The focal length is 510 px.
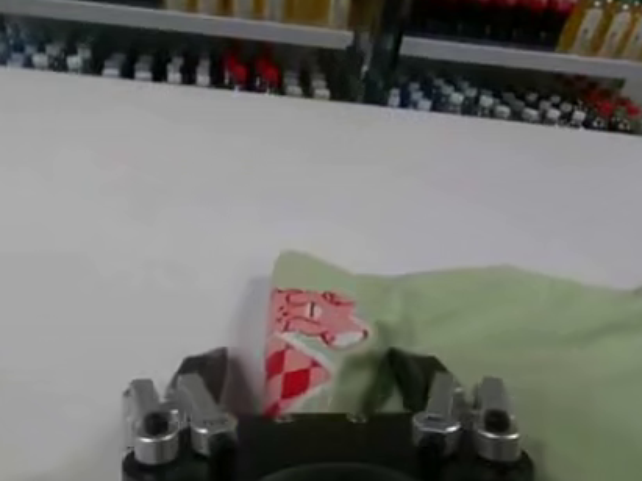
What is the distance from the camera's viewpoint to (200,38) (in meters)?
1.357

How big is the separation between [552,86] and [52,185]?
1.627 metres

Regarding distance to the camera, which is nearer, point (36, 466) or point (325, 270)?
point (36, 466)

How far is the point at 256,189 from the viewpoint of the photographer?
0.375 meters

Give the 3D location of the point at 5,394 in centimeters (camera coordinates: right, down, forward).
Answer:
(-13.0, 6.3, 20.0)

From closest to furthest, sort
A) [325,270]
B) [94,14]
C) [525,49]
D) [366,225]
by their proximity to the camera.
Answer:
[325,270]
[366,225]
[94,14]
[525,49]

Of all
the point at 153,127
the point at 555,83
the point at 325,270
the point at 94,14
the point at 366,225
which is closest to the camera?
the point at 325,270

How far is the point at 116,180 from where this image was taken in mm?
350

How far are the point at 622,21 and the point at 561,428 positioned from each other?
140.6cm

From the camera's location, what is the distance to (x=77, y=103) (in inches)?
17.35

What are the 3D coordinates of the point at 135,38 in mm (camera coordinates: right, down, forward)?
(-501, -542, 1337)

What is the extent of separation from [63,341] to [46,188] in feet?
0.470

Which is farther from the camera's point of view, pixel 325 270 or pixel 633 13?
pixel 633 13

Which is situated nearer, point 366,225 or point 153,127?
point 366,225

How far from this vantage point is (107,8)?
1.062 metres

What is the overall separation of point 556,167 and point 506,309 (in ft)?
0.890

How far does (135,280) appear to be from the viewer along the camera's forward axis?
10.67 inches

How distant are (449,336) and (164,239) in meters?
0.172

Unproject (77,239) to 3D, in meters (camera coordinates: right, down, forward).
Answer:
(-0.143, 0.000, 0.289)

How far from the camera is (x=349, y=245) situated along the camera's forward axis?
33.8 cm

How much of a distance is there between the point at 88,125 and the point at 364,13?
89.8 cm

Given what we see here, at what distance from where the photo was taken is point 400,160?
462 mm

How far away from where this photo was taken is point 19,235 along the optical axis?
0.928 ft
